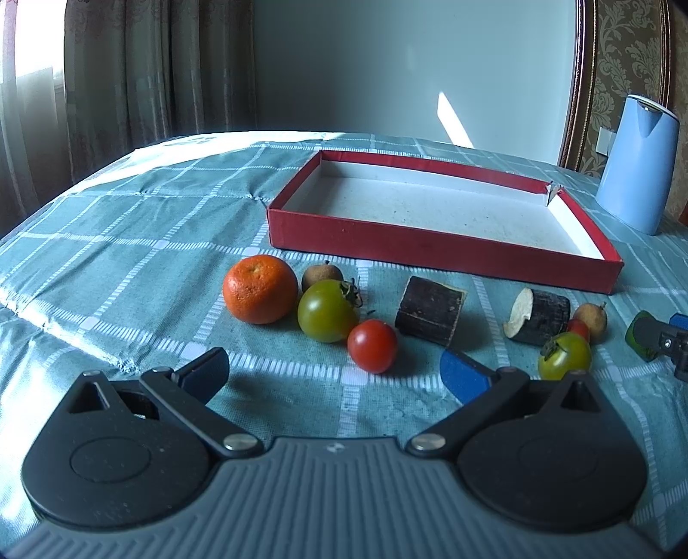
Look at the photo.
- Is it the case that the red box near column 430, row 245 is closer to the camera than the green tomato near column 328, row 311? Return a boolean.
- false
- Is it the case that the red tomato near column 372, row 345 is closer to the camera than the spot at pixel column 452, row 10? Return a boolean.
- true
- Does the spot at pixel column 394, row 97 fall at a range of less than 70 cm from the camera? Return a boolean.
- false
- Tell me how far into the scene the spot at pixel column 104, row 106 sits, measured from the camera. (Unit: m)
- Close to 0.650 m.
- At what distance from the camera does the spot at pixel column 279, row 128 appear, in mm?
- I'd estimate 1236 mm.
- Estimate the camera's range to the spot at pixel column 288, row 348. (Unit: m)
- Approximately 0.172 m.
